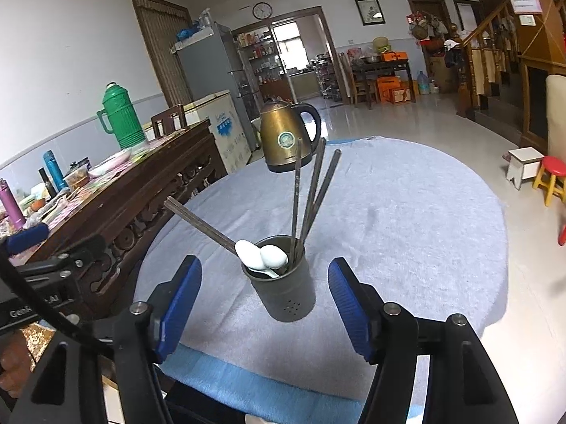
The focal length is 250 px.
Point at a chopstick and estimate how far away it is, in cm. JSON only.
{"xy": [202, 226], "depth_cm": 29.7}
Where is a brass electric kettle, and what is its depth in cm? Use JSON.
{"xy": [282, 121], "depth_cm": 72.1}
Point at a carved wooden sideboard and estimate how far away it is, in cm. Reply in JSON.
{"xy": [129, 213], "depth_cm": 59.3}
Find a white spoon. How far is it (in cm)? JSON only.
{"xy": [246, 249], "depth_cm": 29.3}
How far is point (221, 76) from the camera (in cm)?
279.8
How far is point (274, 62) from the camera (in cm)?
418.4
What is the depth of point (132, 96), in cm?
193.9
